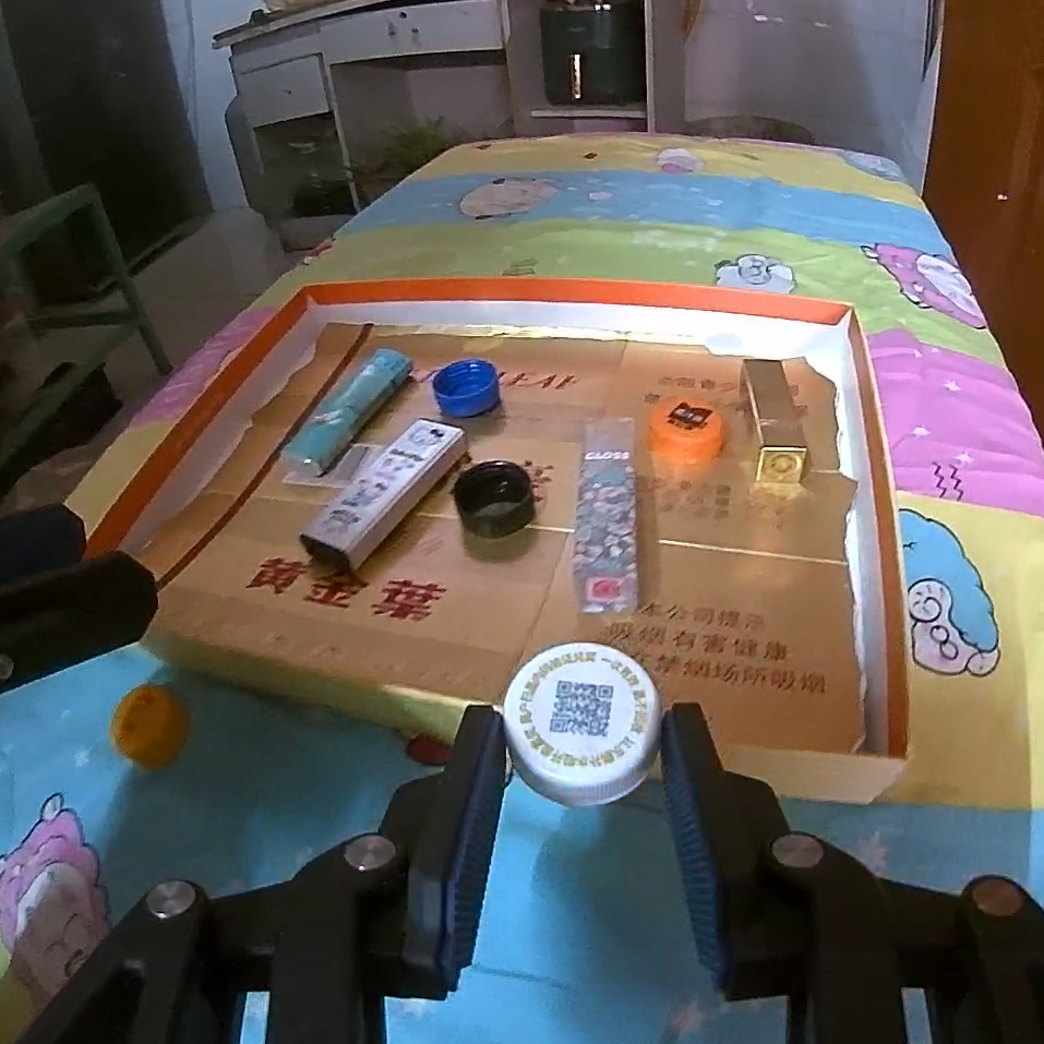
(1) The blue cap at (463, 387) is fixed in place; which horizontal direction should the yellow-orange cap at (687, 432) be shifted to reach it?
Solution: Left
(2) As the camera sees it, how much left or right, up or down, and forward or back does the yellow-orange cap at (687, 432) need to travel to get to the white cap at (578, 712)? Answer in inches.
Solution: Left: 1.6 in / down: 3.0 in / back: 5.5 in
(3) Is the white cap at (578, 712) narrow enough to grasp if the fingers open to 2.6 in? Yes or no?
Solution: Yes
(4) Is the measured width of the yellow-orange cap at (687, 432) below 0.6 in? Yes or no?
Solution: No
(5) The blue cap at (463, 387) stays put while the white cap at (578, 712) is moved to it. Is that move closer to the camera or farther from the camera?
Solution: Farther
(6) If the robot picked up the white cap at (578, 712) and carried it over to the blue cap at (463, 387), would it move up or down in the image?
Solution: Up
